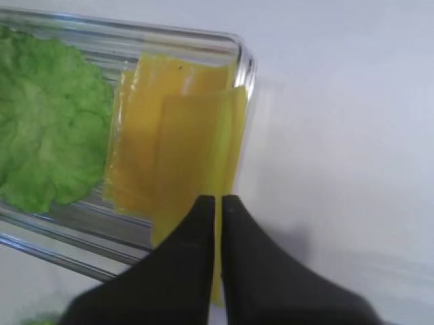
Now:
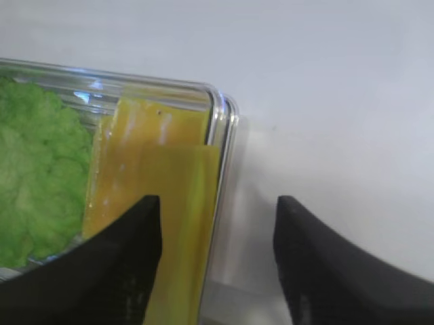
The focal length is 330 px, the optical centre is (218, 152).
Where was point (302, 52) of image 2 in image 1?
[312, 16]
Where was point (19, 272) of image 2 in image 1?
[45, 218]
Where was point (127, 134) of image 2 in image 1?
[149, 88]
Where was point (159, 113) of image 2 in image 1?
[180, 68]
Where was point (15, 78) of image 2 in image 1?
[36, 34]
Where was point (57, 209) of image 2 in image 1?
[79, 159]
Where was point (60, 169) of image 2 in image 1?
[82, 122]
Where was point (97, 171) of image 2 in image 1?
[119, 123]
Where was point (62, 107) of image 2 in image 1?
[84, 63]
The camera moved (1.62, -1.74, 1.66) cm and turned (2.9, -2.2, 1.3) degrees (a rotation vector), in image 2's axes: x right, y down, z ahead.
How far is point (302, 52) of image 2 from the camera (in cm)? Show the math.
In image 1: (312, 16)
Lens distortion: small
Corrected for the turn = (312, 16) rotated by (-2.9, 2.2, -1.3) degrees = (321, 32)
Disparity in y = 32 - 52 = -20 px
Pixels from centre = 32 - 152 = -120 px
Depth = (focal length · move down - pixels from centre · move ahead) / disparity = (330 · (-1.74) - (-120) · 1.66) / (-20) = (-574.2 - (-199.2)) / (-20) = -375 / (-20) = 18.8 cm
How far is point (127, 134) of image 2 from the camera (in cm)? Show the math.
In image 1: (149, 88)
Lens distortion: small
Corrected for the turn = (149, 88) rotated by (-2.9, 2.2, -1.3) degrees = (161, 107)
Disparity in x = 161 - 127 = 34 px
Pixels from centre = 161 - 218 = -57 px
Depth = (focal length · move right - pixels from centre · move ahead) / disparity = (330 · 1.62 - (-57) · 1.66) / 34 = (534.6 - (-94.62)) / 34 = 629.22 / 34 = 18.5 cm
